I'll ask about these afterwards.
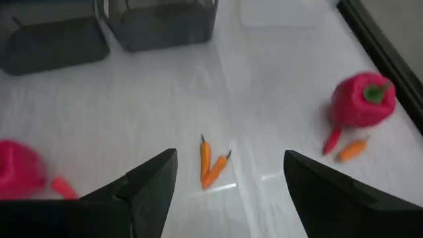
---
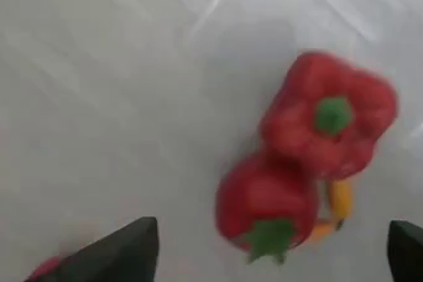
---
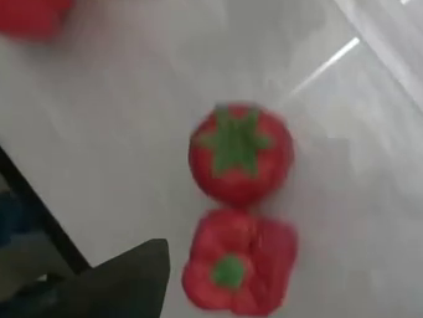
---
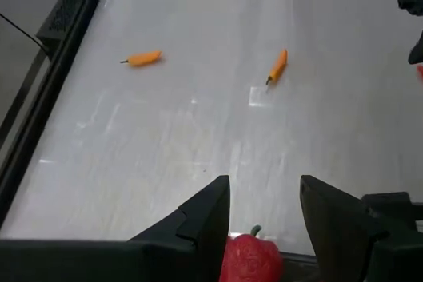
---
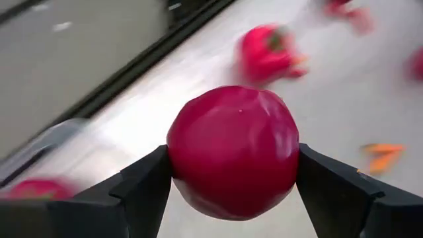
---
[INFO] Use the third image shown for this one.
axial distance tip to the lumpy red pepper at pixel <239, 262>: 108 mm
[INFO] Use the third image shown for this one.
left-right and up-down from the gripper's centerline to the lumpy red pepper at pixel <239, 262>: 28 mm to the left, 69 mm down
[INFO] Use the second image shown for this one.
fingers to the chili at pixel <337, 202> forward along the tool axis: 158 mm
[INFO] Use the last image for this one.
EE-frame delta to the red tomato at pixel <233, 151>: 2 mm to the left, 16 mm up, 23 mm back
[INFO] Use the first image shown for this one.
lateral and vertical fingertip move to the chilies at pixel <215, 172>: 6 mm to the left, 121 mm down
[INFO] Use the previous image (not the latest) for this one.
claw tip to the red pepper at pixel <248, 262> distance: 97 mm
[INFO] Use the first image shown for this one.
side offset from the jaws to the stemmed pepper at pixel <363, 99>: 198 mm to the right
